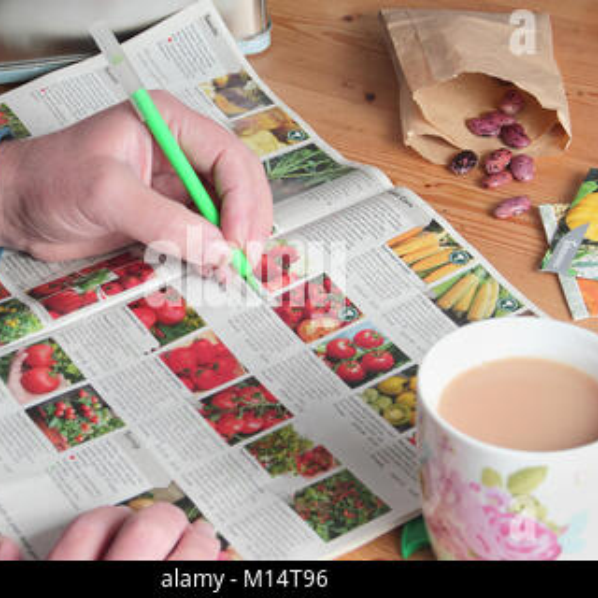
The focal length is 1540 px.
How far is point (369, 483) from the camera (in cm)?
51.9
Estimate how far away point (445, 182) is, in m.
0.634
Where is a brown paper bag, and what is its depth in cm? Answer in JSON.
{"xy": [471, 81], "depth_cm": 65.6}
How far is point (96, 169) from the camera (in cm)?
57.7
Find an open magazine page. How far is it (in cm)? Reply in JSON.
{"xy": [230, 391], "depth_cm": 55.3}
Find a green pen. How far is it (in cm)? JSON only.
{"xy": [165, 139], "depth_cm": 57.9}
